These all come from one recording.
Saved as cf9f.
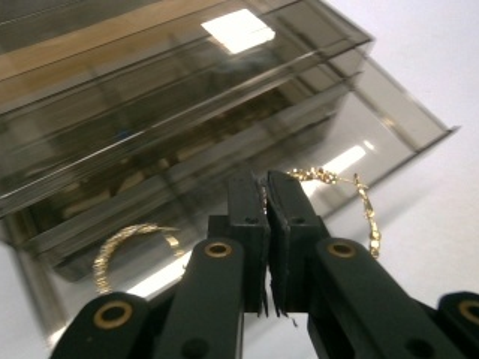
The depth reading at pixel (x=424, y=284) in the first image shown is 23.8 cm.
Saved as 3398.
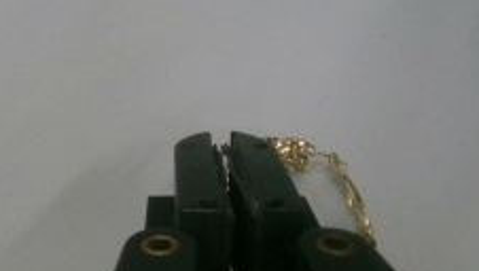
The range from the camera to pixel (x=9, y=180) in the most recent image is 12.4 cm.
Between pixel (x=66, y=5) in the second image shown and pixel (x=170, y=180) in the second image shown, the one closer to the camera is pixel (x=170, y=180) in the second image shown.
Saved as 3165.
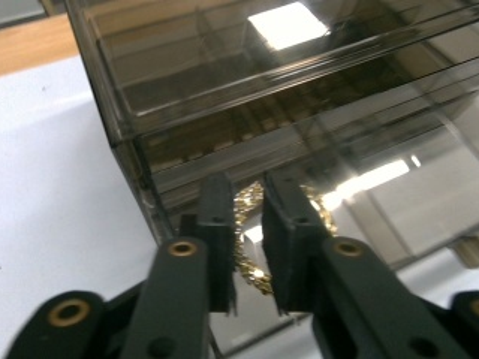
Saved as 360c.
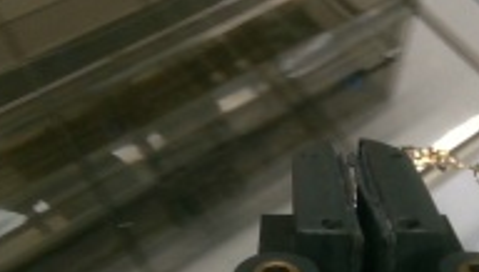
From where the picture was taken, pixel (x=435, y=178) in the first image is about 28.4 cm away.
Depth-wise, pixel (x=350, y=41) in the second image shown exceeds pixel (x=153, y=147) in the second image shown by 3.2 cm.
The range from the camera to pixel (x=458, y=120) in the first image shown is 31.9 cm.
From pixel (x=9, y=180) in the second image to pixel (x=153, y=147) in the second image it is 4.3 cm.
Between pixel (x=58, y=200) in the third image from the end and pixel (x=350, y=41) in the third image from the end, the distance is 11.2 cm.
